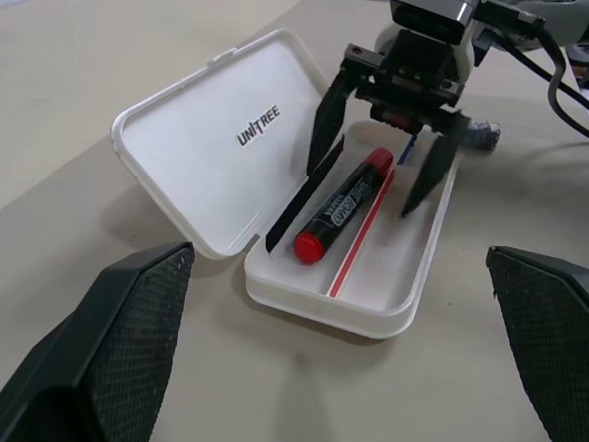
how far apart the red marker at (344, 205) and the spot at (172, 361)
about 7.5 inches
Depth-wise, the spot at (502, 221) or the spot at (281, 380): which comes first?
the spot at (281, 380)
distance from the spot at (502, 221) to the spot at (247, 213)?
about 6.3 inches
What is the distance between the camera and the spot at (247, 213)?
about 9.5 inches
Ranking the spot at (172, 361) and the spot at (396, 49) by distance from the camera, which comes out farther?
the spot at (396, 49)
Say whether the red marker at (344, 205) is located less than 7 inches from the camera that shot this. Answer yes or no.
no
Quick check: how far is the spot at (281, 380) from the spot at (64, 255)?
about 6.2 inches
